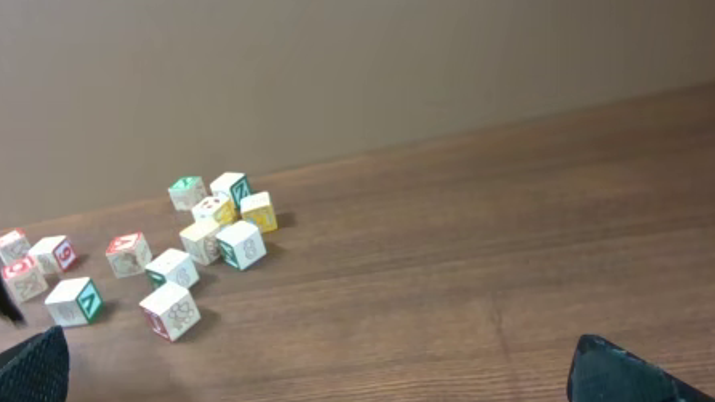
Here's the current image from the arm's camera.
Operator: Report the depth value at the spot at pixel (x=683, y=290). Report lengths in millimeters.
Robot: 345 millimeters
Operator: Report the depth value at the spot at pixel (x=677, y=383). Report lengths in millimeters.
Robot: 77 millimeters
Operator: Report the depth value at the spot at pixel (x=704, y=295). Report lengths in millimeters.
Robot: 339 millimeters
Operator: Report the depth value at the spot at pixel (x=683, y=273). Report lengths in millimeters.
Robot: 359 millimeters
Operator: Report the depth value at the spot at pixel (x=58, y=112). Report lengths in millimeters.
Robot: 595 millimeters
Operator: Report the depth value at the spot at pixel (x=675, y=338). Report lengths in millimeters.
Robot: 316 millimeters
